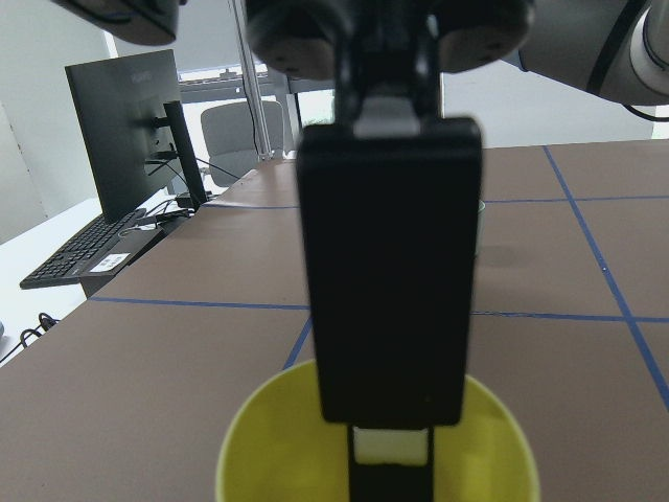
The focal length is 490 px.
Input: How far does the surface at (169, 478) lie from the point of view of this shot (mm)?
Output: 459
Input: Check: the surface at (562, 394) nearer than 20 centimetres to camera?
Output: No.
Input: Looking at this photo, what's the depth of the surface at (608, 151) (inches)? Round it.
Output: 46
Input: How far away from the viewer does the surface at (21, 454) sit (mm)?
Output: 507
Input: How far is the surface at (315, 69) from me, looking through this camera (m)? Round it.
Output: 0.19
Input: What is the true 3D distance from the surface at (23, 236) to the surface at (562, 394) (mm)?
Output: 1456
